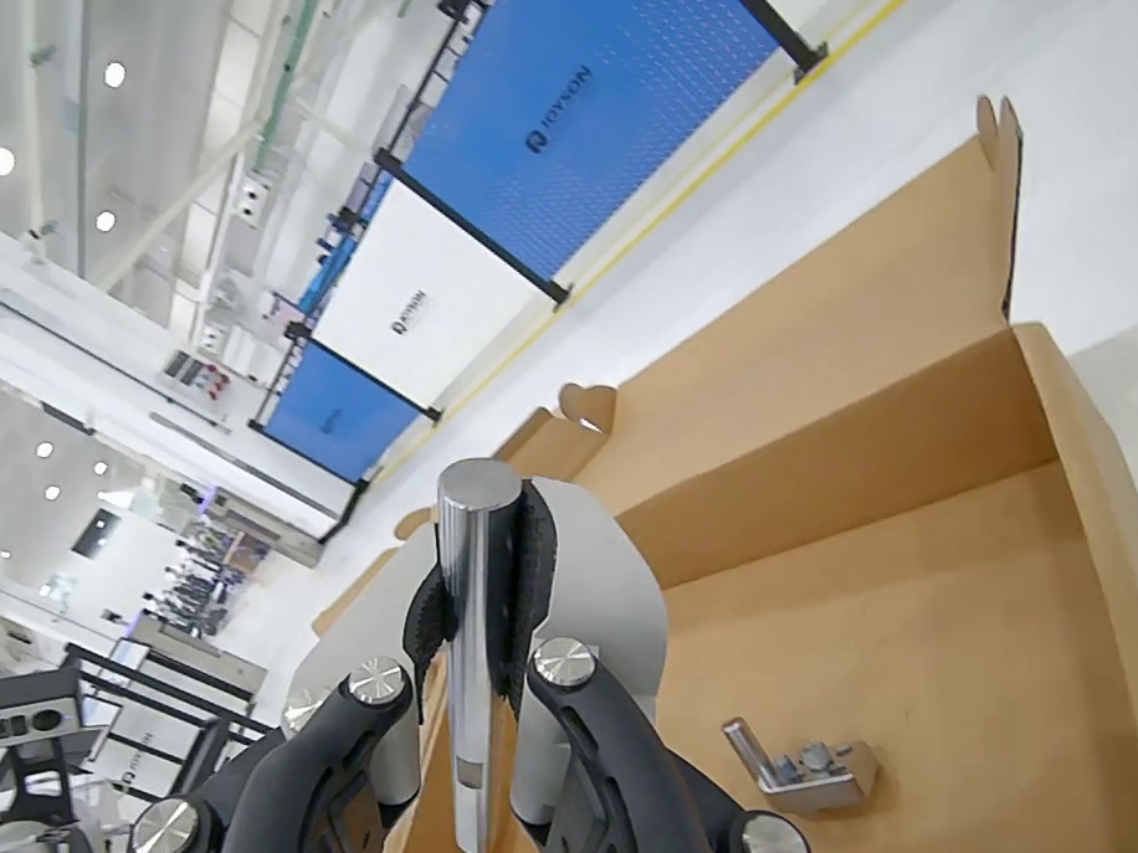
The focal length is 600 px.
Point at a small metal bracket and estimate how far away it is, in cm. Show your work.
Position in the image: (801, 769)
Edges: (741, 760), (872, 787)
Size in pixels = √((872 - 741)² + (787 - 760)²) = 134 px
Actual size ≈ 4.8 cm
Depth = focal length × actual size / size in pixels = 600 × 4.8 / 134 = 21.5 cm
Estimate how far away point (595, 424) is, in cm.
46.9
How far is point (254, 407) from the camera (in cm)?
439.6
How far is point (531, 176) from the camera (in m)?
2.58
